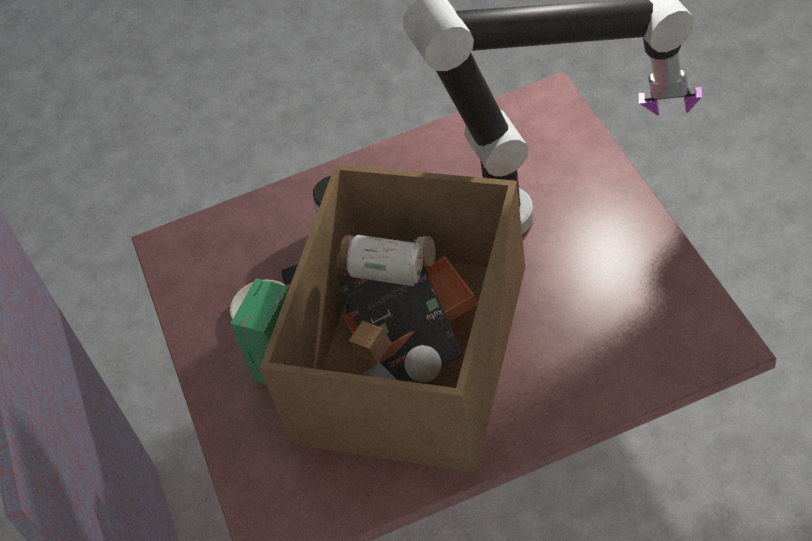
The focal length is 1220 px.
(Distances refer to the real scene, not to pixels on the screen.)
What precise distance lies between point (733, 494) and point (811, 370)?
367 mm

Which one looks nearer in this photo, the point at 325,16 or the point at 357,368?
the point at 357,368

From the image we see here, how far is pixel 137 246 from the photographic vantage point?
2240 millimetres

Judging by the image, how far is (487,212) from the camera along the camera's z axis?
6.490 feet

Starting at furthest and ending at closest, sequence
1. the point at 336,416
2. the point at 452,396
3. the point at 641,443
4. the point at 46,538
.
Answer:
1. the point at 641,443
2. the point at 336,416
3. the point at 452,396
4. the point at 46,538

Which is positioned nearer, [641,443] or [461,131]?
[461,131]

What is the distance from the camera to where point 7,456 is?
58.90 inches

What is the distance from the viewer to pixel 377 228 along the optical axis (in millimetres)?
2084

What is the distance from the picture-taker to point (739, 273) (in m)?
2.937

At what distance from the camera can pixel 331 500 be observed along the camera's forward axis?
6.114 ft

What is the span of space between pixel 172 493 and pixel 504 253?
4.086ft

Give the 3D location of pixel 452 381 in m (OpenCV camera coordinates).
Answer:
(0.074, 0.178, 1.962)

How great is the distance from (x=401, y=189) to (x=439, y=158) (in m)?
0.304

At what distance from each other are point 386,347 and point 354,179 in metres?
0.295

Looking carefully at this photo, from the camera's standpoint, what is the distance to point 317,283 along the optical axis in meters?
1.937

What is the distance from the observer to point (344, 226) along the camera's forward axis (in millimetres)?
2040

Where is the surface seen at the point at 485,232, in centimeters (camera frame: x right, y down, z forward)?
(13.2, -6.3, 201.9)
